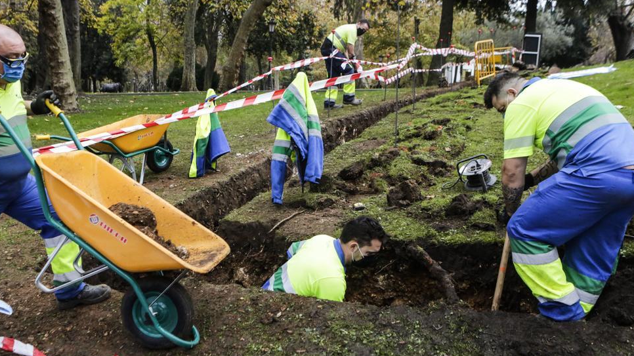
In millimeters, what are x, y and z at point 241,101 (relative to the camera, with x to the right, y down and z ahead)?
(-960, -971, 5658)

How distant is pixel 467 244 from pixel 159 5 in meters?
33.3

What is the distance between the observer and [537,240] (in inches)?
114

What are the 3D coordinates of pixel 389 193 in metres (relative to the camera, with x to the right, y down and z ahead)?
(0.77, 0.17, 4.87)

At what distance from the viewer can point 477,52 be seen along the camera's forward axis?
596 inches

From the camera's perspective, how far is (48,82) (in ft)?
43.0

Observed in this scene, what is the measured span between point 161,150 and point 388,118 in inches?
239

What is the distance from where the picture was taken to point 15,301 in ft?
10.5

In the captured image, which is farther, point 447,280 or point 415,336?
point 447,280

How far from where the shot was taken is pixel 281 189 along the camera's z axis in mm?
5019

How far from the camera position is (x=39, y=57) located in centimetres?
1536

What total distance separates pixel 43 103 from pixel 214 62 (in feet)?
84.4

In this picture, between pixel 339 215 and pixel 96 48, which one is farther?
pixel 96 48

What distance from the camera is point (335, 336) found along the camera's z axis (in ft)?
9.01

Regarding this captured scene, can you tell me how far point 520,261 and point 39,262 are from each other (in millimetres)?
3765

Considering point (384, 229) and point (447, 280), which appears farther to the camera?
point (384, 229)

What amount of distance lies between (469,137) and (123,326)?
6.29 meters

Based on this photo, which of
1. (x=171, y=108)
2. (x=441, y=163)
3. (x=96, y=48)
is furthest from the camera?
(x=96, y=48)

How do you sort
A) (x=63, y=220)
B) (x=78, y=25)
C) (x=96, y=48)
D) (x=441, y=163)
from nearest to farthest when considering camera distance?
(x=63, y=220), (x=441, y=163), (x=78, y=25), (x=96, y=48)

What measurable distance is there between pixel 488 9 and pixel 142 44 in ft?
85.6

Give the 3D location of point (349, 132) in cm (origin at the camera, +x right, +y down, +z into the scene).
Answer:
(70, -101, 990)

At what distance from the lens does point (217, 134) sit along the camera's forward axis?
19.8 feet

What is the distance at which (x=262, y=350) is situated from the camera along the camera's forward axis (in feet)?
8.75
